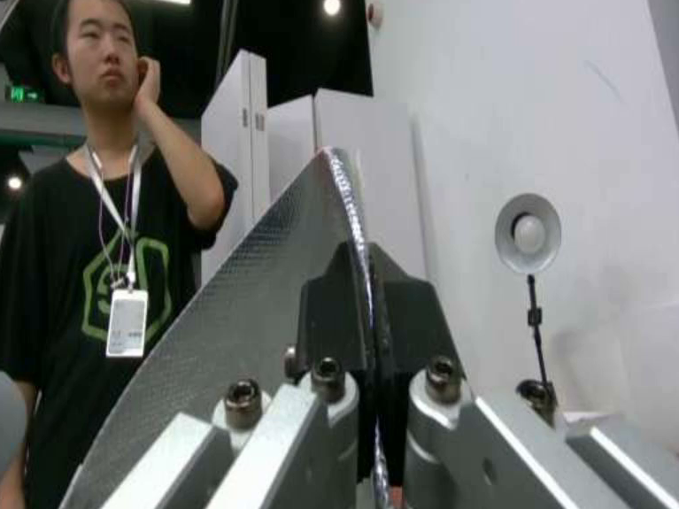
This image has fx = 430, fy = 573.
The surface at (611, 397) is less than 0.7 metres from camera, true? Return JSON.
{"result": false}
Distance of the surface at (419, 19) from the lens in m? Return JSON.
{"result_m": 1.70}
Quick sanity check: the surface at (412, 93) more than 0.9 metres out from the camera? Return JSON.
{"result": true}
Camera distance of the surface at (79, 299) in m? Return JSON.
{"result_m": 0.88}
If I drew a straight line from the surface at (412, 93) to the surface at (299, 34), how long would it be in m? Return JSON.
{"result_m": 2.62}
